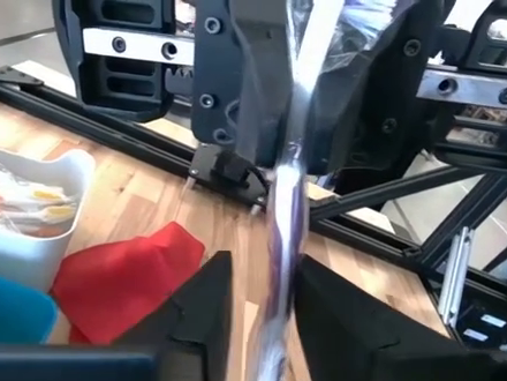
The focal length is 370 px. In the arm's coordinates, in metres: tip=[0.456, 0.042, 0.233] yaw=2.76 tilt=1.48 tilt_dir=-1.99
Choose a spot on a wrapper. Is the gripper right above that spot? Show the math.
Wrapper: at (282, 219)
Spot straight below the gripper: (263, 276)
Offset right in the picture ~ -0.007 m, ignoring height (the point only appears right of the landing spot because of the viewpoint)
Offset up in the picture ~ -0.010 m, ignoring height (the point only appears above the landing spot because of the viewpoint)
Picture right, in the arm's axes = (cos(yaw), sin(yaw)) = (cos(2.76), sin(2.76)) = (-0.928, 0.372)
Picture up, in the arm's axes = (-sin(yaw), cos(yaw)) = (-0.372, -0.928)
Move = offset right * picture right + offset up * picture up = -0.007 * (-0.928, 0.372) + (-0.010) * (-0.372, -0.928) = (0.010, 0.007) m
Goal = tip + move = (0.456, 0.042) + (0.010, 0.007) = (0.466, 0.049) m
Length of the move = sqrt(0.010**2 + 0.007**2) = 0.012 m
Lined up (within 0.02 m)? 0.012 < 0.02, so yes
